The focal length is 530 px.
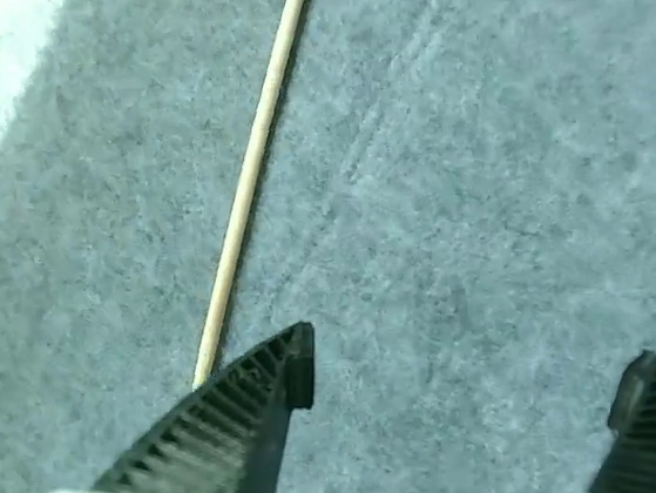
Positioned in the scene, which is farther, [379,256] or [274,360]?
[379,256]

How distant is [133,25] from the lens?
0.699 ft

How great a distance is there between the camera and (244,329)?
0.659 ft

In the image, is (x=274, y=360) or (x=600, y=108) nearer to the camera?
(x=274, y=360)

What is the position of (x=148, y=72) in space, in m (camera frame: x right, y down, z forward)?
(-0.070, -0.068, 0.211)

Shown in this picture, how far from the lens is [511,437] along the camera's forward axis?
179 mm

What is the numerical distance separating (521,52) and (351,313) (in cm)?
10.9

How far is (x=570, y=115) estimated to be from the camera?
0.175m

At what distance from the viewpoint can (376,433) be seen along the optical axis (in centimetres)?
18.9

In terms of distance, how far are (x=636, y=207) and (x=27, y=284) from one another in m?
0.231

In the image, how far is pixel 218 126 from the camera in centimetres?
20.4

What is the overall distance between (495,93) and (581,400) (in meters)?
0.108

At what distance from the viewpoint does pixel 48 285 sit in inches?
8.69

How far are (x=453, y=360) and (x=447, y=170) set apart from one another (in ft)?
0.218

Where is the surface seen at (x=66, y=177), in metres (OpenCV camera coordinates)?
(-0.105, -0.028, 0.219)

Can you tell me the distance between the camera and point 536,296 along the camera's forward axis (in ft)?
0.580

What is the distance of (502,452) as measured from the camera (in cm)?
17.9

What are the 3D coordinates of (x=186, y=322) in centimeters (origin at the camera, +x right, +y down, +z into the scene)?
(-5.4, 2.9, 20.7)

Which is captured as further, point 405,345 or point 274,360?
point 405,345

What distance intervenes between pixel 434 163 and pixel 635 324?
0.085 metres

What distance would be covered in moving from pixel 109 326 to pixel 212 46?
0.116 metres
